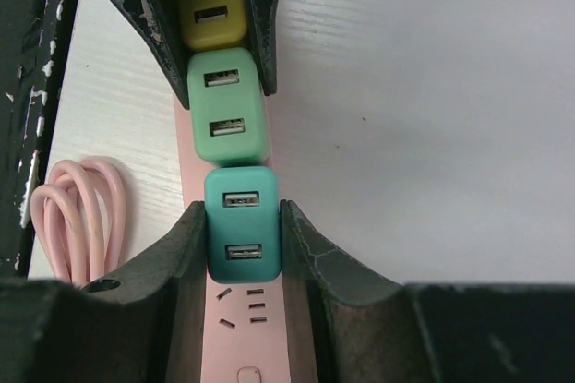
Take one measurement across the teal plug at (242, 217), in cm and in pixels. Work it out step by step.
Real size ≈ 3.9 cm
Edge pixels: (240, 167), (245, 283)
Apparent size = √((245 - 240)² + (283 - 167)²) = 116 px
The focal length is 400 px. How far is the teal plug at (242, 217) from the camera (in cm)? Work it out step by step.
Depth = focal length × real size / apparent size = 400 × 3.9 / 116 = 13.4 cm
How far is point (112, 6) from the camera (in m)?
0.225
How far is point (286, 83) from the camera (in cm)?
21.8
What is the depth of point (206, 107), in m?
0.142
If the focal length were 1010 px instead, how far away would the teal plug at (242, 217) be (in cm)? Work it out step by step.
Depth = focal length × real size / apparent size = 1010 × 3.9 / 116 = 34.0 cm
